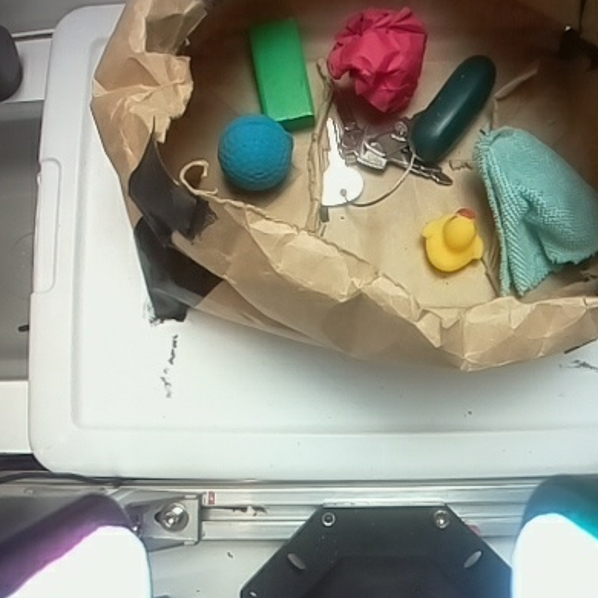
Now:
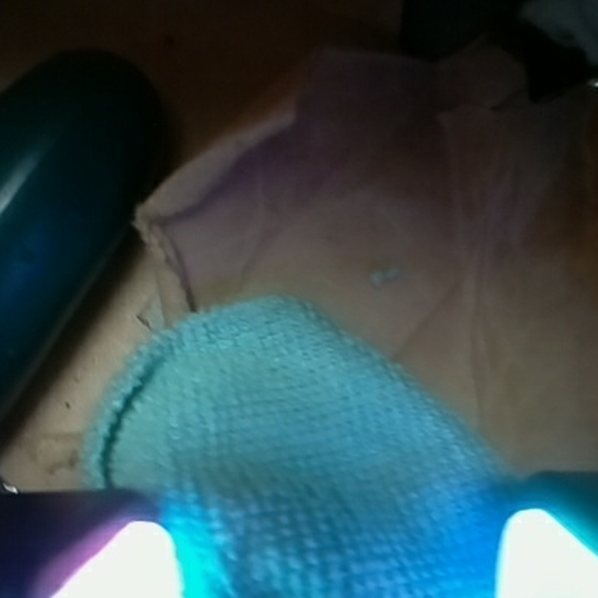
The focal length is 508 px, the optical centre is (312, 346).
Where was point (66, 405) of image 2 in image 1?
[459, 152]
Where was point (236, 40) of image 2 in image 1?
[510, 53]
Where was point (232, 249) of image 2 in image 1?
[510, 110]
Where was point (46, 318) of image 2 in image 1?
[470, 119]
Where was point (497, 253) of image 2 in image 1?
[587, 114]
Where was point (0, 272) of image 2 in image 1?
[467, 104]
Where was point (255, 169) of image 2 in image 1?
[519, 88]
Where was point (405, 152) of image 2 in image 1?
[560, 86]
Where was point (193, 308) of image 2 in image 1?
[500, 125]
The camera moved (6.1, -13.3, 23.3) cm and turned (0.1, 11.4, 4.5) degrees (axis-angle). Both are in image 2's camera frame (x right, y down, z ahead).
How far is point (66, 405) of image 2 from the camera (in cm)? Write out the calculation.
Same point in image 1: (459, 152)
Lens distortion: small
Corrected for the turn = (459, 152) rotated by (-0.1, -11.4, -4.5) degrees = (339, 153)
Shift in x = 339 - 66 = 273 px
Pixels from centre = 339 - 312 = 27 px
Depth = (focal length · move right - pixels from centre · move ahead) / shift = (508 · 6.1 - 27 · 23.3) / 273 = (3098.8 - 629.1) / 273 = 2469.7 / 273 = 9.0 cm
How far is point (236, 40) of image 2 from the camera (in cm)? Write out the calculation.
Same point in image 1: (510, 53)
Lens distortion: too large to triangulate
Depth ≈ 9.2 cm
